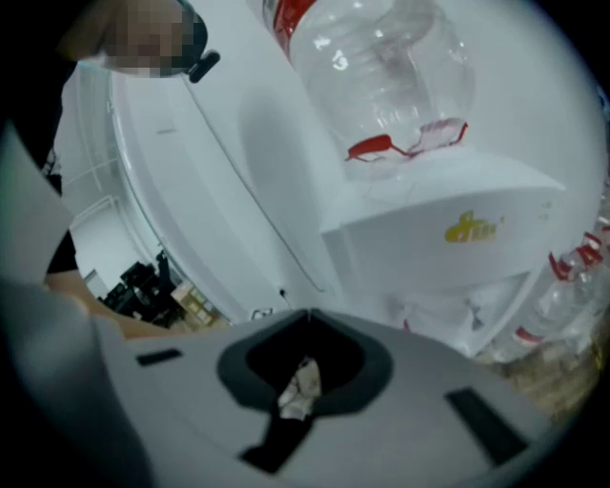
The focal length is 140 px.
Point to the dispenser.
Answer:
(448,230)

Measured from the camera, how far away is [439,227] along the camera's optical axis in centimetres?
9.4

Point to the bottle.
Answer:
(381,68)

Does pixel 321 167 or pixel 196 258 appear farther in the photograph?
pixel 196 258

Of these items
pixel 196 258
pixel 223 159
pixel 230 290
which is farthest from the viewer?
pixel 230 290

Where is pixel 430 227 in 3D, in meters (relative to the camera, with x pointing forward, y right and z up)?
(0.098, 0.103, 0.010)

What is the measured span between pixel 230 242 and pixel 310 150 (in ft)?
1.868

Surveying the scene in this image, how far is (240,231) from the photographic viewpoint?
664 mm

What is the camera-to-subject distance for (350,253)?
14.3 cm

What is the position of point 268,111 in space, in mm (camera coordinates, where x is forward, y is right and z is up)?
(320, -108, 360)

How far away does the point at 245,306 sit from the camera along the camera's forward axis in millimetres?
681

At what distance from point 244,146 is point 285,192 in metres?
0.212

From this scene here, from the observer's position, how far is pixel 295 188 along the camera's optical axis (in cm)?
43.4

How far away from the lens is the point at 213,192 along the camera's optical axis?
585 mm

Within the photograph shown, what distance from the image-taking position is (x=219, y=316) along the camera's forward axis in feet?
4.574

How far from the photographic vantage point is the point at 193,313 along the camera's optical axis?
3.876 ft

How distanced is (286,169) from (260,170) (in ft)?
0.323

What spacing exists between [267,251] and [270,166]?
38.6cm

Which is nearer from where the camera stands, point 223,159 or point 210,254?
point 223,159
